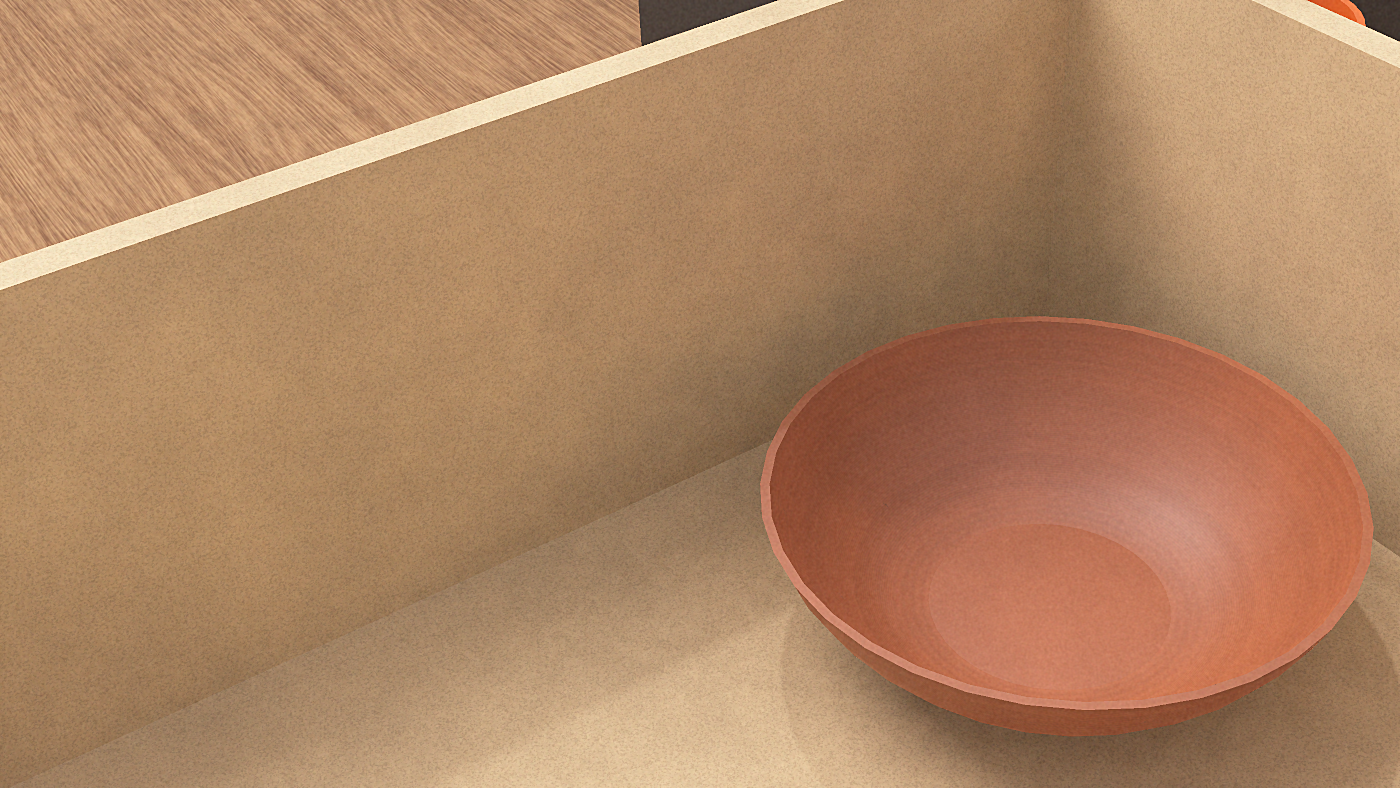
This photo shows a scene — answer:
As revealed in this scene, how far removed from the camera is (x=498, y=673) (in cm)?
60.7

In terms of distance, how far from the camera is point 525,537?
649 millimetres

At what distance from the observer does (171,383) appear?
1.763ft

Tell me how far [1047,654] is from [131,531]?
0.934 ft

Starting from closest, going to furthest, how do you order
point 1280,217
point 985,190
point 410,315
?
point 410,315
point 1280,217
point 985,190

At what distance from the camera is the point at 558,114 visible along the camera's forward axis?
567 millimetres

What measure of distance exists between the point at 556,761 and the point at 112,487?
0.510 feet

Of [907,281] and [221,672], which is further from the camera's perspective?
[907,281]

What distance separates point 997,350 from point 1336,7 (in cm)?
22.5

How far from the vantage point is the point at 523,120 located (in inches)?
22.08

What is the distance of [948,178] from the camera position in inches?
26.73

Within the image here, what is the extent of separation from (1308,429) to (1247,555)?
45 millimetres

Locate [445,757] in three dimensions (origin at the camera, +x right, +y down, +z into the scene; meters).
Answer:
(-0.078, 0.112, 0.579)

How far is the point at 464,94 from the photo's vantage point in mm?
2567

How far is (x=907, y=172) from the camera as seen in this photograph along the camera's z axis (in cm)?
66.5

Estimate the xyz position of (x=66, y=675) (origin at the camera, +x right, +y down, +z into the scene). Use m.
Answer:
(-0.191, 0.085, 0.568)

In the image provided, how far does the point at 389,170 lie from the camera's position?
0.543 meters

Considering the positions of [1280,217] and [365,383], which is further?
[1280,217]

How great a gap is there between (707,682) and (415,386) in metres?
0.132

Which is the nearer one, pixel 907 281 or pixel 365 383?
pixel 365 383

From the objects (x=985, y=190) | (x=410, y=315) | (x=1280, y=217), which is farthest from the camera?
(x=985, y=190)

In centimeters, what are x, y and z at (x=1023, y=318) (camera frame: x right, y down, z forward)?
(11.3, -2.6, 65.9)

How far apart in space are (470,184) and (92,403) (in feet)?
0.413
